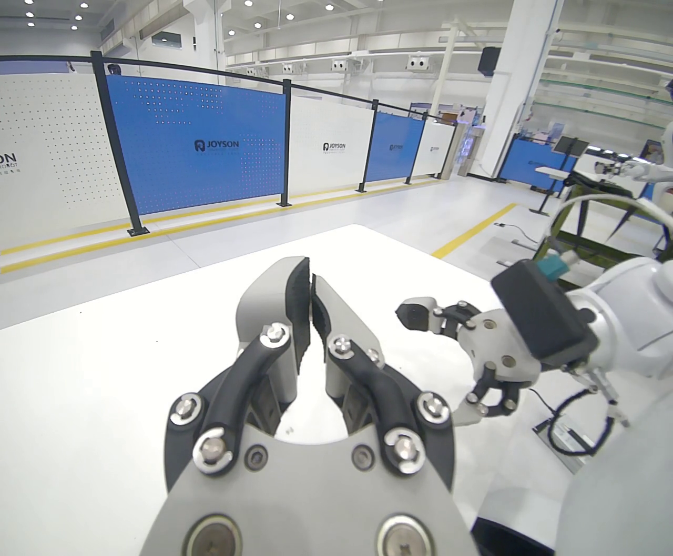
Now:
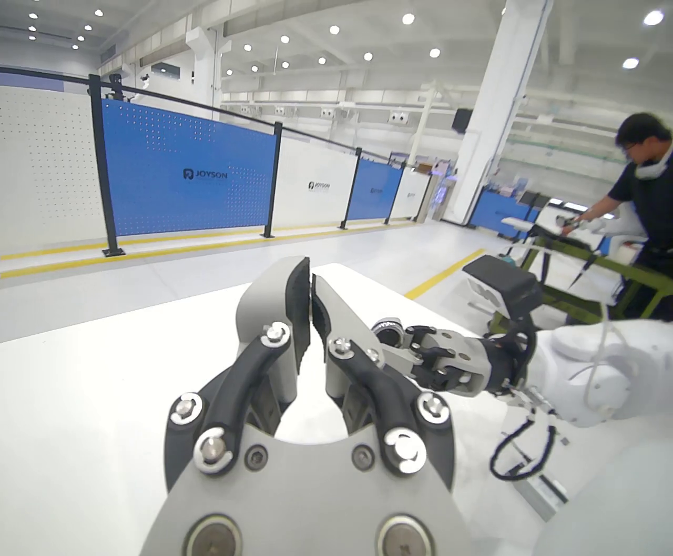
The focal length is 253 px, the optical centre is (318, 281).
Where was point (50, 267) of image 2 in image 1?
[81, 250]
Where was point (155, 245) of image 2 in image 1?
[176, 221]
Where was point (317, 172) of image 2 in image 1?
[331, 132]
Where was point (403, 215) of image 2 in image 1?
[425, 172]
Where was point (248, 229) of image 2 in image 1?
[264, 199]
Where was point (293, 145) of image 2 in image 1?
[304, 104]
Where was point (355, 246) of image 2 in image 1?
[375, 209]
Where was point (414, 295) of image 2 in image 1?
[441, 254]
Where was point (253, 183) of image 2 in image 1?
[266, 150]
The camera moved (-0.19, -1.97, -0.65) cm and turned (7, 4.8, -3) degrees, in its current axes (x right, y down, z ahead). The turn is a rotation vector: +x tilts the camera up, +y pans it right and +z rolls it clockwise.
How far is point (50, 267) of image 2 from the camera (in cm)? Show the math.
In image 1: (81, 250)
Lens distortion: too large to triangulate
Estimated depth ≈ 148.5 cm
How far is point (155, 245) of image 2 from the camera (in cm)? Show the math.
In image 1: (176, 221)
Lens distortion: small
Corrected for the turn = (176, 221) rotated by (-7, -4.8, 3) degrees = (153, 243)
Disparity in x = 153 - 155 = -2 px, too small to triangulate
Estimated depth ≈ 202.3 cm
